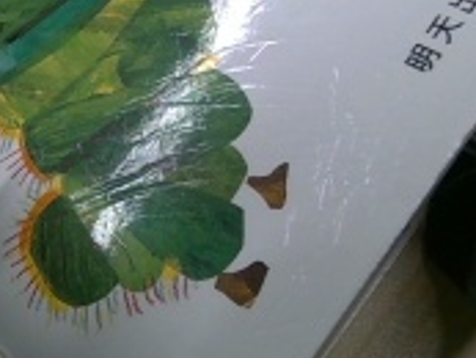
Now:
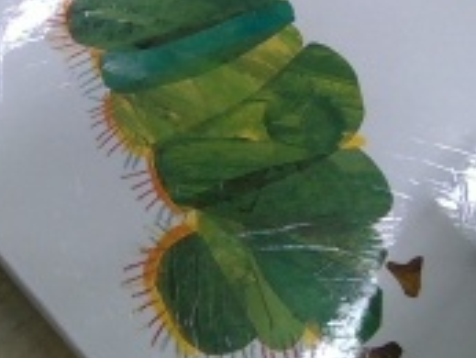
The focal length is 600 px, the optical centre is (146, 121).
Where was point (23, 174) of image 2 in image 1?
out of view
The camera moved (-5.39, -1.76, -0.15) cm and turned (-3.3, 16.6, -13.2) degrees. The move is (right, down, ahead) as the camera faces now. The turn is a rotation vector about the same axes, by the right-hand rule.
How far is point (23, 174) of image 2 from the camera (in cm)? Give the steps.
In image 1: out of view, so can't triangulate
Estimated depth ≈ 8.8 cm
